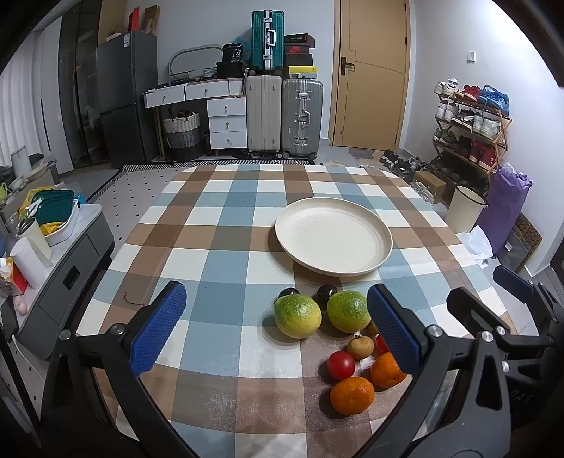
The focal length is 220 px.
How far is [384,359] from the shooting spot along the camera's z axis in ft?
0.529

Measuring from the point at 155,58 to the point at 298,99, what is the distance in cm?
164.2

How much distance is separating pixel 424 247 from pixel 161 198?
1.869 ft

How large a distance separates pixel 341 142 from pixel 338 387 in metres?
2.533

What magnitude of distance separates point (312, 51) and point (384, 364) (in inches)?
96.96

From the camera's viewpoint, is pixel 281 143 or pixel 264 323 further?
pixel 281 143

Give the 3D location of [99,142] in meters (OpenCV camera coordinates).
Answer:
(-2.067, -0.923, 1.783)

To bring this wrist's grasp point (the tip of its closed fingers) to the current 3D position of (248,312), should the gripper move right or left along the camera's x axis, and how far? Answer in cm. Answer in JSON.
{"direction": "left", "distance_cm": 3.3}

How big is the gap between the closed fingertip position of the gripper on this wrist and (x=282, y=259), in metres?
0.192

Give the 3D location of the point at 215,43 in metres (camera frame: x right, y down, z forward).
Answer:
(-0.611, -1.789, 1.577)

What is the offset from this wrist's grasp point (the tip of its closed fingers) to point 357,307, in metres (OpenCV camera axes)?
(0.085, 0.055, 0.070)

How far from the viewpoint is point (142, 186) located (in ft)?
4.885

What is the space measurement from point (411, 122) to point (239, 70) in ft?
6.628

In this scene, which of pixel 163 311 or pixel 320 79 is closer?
pixel 163 311

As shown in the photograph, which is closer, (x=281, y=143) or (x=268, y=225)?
(x=268, y=225)

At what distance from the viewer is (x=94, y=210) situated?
22.43 inches

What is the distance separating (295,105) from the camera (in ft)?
5.358

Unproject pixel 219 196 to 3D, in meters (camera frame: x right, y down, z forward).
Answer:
(-0.127, -0.055, 0.469)

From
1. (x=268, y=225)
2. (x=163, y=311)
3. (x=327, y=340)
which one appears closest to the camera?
(x=163, y=311)

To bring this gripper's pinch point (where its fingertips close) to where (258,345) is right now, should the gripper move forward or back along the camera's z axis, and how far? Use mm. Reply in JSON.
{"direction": "forward", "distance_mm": 78}

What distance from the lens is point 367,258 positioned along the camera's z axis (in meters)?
0.318

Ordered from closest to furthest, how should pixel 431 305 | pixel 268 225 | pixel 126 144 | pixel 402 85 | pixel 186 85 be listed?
pixel 431 305
pixel 268 225
pixel 186 85
pixel 126 144
pixel 402 85

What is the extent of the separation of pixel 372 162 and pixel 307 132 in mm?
752

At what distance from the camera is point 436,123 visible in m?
1.603

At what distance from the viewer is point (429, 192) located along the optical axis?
1302 millimetres

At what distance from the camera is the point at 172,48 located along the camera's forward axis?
154.6 cm

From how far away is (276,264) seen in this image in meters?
0.312
